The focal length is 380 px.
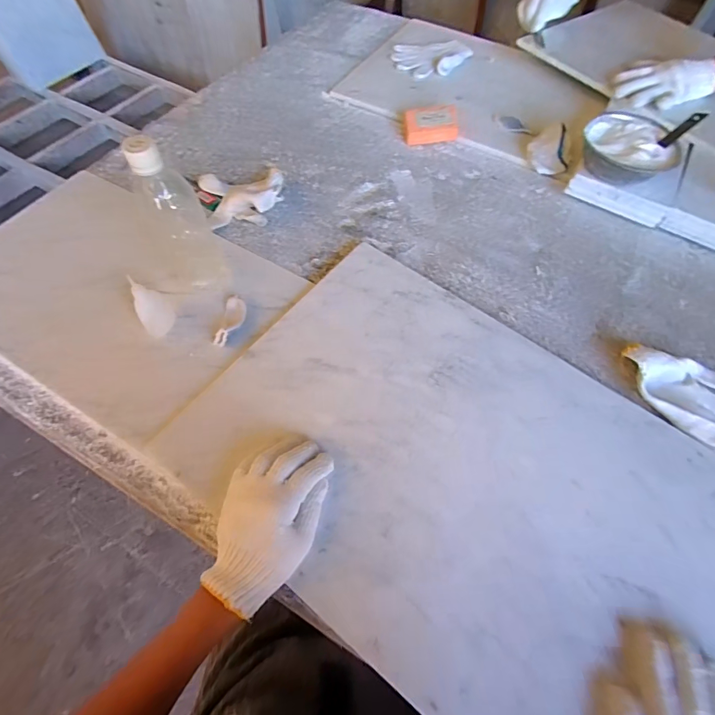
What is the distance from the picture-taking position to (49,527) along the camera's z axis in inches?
45.38

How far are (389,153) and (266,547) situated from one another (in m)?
0.675

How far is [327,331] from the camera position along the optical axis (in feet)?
1.640

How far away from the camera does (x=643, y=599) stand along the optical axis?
370mm

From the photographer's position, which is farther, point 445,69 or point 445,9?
point 445,9

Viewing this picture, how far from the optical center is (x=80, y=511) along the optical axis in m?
1.163

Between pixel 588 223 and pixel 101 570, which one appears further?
pixel 101 570

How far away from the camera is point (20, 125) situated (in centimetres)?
178.9

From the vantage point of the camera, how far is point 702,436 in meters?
0.444

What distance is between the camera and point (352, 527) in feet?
1.292

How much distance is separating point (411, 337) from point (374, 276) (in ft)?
0.363

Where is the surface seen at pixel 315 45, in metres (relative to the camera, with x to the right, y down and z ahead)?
(-0.099, -0.739, 0.911)

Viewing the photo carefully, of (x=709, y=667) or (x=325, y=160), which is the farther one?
(x=325, y=160)

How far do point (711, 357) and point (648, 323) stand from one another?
0.087 metres

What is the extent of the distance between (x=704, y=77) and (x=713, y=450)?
71.1 centimetres

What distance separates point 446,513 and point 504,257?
40.4 centimetres

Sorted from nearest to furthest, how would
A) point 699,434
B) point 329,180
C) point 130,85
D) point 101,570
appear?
1. point 699,434
2. point 329,180
3. point 101,570
4. point 130,85

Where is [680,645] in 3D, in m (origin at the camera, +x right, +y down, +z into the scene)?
(0.289, 0.258, 0.344)

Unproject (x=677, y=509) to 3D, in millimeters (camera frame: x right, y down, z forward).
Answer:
(341, 162, 409)

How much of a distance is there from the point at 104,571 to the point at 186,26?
240.4cm

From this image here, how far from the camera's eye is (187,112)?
758 millimetres

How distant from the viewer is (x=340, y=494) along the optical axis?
40.8cm

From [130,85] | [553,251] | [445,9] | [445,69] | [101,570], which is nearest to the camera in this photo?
[553,251]
